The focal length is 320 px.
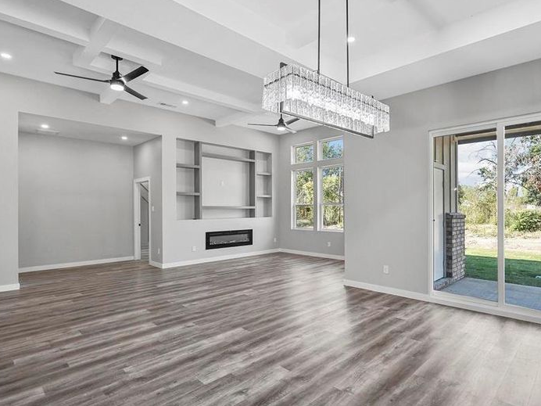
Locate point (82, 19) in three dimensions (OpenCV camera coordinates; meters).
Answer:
(-2.11, -2.08, 3.79)

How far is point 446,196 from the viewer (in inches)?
168

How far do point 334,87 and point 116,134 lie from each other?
6116 millimetres

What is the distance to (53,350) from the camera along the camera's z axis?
3123mm

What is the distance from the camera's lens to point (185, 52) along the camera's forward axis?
4470mm

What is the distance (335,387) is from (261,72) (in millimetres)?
3653

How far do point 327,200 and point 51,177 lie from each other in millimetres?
6491

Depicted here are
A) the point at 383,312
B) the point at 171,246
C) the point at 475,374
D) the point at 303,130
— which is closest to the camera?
the point at 475,374

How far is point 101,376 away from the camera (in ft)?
8.53

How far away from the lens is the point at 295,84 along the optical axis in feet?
8.11

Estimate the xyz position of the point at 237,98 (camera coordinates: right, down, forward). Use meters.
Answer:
(-0.62, -2.04, 6.28)

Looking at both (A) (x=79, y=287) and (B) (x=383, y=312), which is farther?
(A) (x=79, y=287)

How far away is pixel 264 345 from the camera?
3047mm

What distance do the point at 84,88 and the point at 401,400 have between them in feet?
21.8

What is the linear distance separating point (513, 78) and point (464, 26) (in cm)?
96

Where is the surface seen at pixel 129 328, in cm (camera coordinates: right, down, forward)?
(-154, 138, 362)

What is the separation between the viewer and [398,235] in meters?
4.55

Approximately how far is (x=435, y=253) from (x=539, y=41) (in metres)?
2.68

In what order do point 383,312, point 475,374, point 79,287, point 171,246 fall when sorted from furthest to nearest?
point 171,246 → point 79,287 → point 383,312 → point 475,374

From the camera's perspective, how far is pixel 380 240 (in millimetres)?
4773

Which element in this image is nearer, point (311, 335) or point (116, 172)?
point (311, 335)

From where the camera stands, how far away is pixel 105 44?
4005mm

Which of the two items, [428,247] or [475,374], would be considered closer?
[475,374]
